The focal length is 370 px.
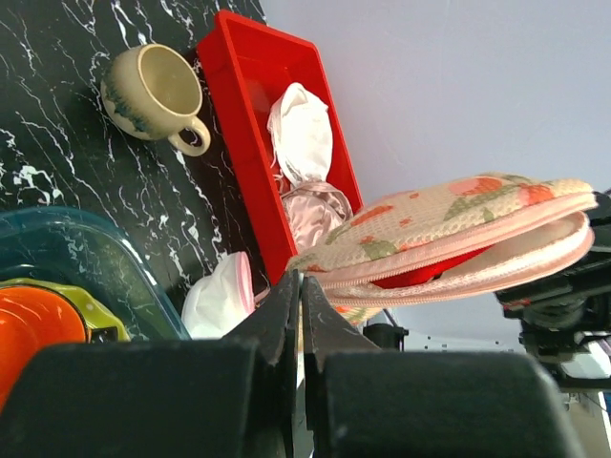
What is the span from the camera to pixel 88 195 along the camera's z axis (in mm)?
403

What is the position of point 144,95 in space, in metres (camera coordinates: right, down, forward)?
(-0.170, -0.143, 0.387)

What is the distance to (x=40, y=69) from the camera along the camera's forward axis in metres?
0.388

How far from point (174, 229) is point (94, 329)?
20.9cm

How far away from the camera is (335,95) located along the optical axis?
838mm

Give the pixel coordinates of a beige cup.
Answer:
(153,91)

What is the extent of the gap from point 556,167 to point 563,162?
15 millimetres

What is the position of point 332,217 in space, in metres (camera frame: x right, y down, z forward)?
(0.048, -0.029, 0.693)

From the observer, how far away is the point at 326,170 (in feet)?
2.433

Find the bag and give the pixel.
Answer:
[449, 215]

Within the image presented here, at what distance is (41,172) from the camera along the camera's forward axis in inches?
14.55

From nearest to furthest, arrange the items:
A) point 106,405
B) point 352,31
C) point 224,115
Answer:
point 106,405 → point 224,115 → point 352,31

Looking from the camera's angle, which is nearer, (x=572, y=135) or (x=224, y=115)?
(x=224, y=115)

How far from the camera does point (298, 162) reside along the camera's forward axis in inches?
28.30

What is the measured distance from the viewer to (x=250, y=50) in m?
0.658

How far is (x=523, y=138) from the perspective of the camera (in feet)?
2.338

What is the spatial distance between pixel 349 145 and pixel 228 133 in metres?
0.368

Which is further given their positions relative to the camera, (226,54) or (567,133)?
(567,133)

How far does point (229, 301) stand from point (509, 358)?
448 mm
